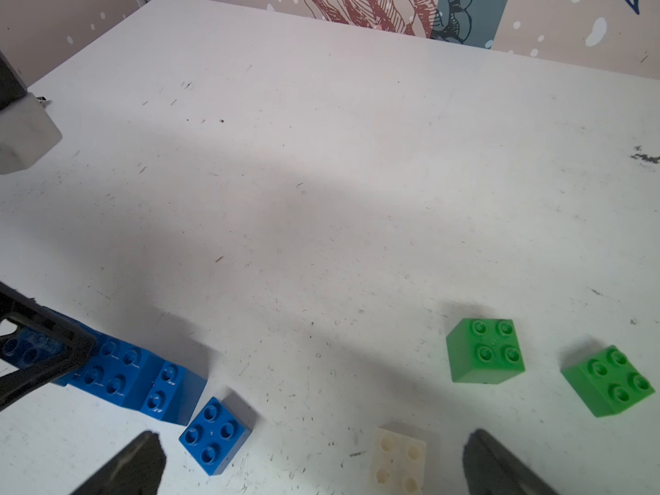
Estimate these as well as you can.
**A person facing the same way as the camera: which side of the green brick at (481,341) is the blue brick at (213,438) on for them, right or left? Answer in JSON.**
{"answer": "left"}

**To crop this photo so the blue brick at (213,438) is cut out but the green brick at (481,341) stays in, which side should be trimmed: right or left? Answer in JSON.**
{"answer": "left"}

